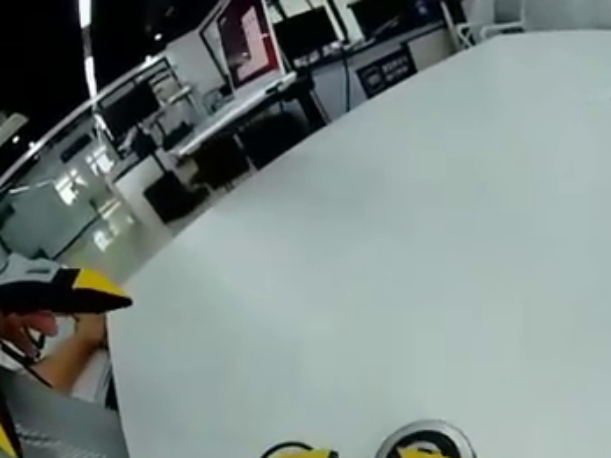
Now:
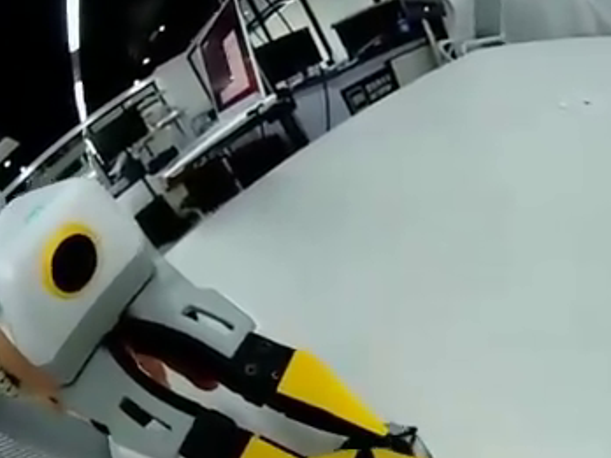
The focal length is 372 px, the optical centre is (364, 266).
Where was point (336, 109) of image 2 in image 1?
[354, 90]
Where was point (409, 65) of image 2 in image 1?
[427, 48]
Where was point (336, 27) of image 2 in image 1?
[352, 6]
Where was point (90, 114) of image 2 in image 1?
[100, 90]
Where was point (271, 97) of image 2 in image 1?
[290, 75]
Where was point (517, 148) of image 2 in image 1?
[539, 140]
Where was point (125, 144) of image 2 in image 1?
[136, 120]
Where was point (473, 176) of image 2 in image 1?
[495, 166]
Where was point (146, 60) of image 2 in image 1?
[158, 36]
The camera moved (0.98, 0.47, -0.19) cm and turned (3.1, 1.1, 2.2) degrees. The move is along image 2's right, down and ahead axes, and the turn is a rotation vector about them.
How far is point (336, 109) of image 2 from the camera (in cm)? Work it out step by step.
Match in image 1: (354, 90)
Lens distortion: too large to triangulate
Depth by eye ≈ 191.6 cm
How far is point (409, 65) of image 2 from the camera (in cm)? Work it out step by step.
Match in image 1: (427, 48)
Lens distortion: too large to triangulate
Depth by eye ≈ 203.8 cm
